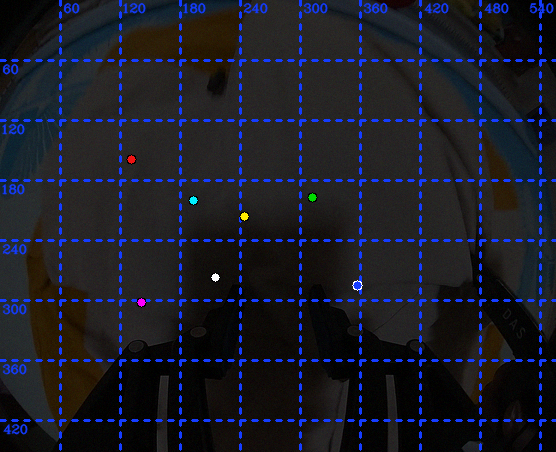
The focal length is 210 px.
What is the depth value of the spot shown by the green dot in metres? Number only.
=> 0.112
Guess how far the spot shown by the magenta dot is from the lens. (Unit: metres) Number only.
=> 0.111
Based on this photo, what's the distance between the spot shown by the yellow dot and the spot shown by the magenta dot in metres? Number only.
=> 0.087
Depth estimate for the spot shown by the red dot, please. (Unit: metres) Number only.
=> 0.108
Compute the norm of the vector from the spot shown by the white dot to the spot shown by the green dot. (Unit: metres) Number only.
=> 0.069
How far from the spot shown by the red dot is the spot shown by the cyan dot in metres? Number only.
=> 0.054
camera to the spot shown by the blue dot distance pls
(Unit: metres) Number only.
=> 0.114
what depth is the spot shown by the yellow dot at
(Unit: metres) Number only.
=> 0.114
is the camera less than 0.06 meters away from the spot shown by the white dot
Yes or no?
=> no
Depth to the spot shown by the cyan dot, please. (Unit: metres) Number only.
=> 0.115
